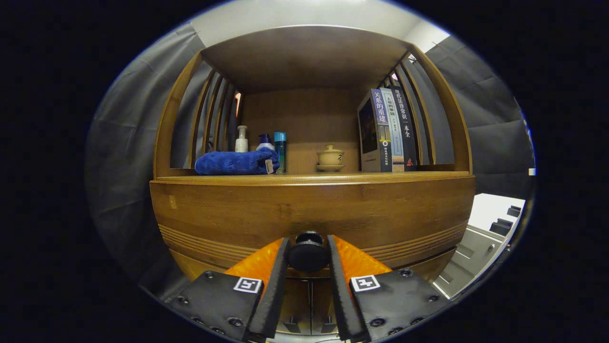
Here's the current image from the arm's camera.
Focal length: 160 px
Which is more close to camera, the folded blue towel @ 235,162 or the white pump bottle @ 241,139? Pretty sure it's the folded blue towel.
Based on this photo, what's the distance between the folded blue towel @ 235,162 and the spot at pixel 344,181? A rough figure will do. Around 0.23 m, point to point.
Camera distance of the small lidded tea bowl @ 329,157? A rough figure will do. Close to 0.45 m.
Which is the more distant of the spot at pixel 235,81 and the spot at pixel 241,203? Probably the spot at pixel 235,81.
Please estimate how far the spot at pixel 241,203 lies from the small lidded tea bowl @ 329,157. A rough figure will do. Straight line: 0.34 m.
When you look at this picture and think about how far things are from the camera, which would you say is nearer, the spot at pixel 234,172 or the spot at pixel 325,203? the spot at pixel 325,203
